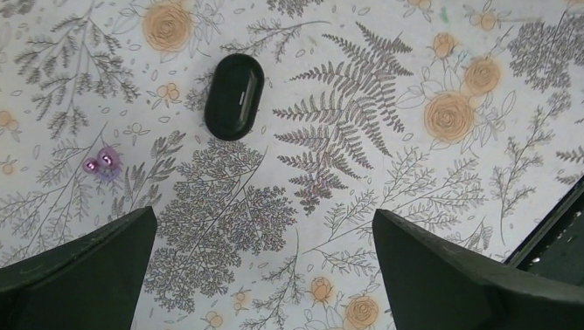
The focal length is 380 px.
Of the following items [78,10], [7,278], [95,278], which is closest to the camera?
[7,278]

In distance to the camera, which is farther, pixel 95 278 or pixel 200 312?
pixel 200 312

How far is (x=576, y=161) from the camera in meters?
0.31

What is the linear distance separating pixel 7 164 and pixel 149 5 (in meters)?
0.18

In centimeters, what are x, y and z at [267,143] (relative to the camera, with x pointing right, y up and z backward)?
(-2.1, 1.7, -30.5)

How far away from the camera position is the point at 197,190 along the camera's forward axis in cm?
30.5

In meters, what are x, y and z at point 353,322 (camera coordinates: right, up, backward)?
(0.051, -0.132, -0.315)

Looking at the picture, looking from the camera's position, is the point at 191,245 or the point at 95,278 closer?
the point at 95,278

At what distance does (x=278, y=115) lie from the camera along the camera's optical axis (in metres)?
0.30

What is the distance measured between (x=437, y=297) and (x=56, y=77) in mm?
323

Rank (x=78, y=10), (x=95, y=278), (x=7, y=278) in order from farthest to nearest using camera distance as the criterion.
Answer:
1. (x=78, y=10)
2. (x=95, y=278)
3. (x=7, y=278)

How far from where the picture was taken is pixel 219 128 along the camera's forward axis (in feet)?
0.93

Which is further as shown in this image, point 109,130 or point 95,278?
point 109,130

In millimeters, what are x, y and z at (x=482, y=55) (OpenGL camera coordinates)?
(150, 87, -308)

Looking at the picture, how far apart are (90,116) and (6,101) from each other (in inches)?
2.86

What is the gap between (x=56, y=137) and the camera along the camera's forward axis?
0.30m

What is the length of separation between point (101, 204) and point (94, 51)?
0.13 metres

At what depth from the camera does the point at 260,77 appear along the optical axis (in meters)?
0.28

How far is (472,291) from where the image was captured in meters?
0.08

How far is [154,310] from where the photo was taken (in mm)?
309

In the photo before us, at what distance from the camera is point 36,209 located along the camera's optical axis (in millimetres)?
301

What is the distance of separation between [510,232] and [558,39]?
157 mm

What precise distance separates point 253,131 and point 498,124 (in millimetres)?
196
